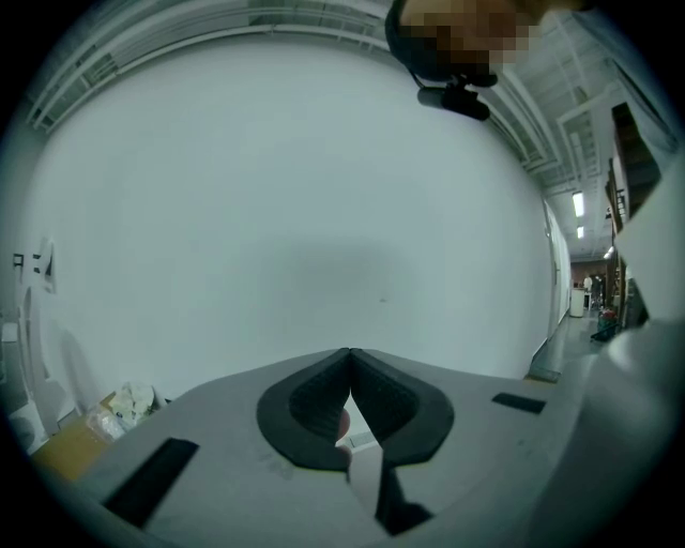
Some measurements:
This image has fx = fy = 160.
i need the depth for the bare white wall at (269, 194)
38.5 centimetres
Range to pixel (430, 183)?
54.5 centimetres
Which of pixel (447, 254) and pixel (374, 276) is at the greater distance from the camera?
pixel (447, 254)
Taking pixel (423, 337) as the closer one, how much farther is pixel (474, 197)?
14.9 centimetres
At what distance from the camera does pixel (452, 247) appear?
55.0 centimetres
what depth is pixel (360, 177) at
46.0 centimetres
What's the 3D distance pixel (360, 177) to the bare white wall at (269, 194)?
27.6 centimetres
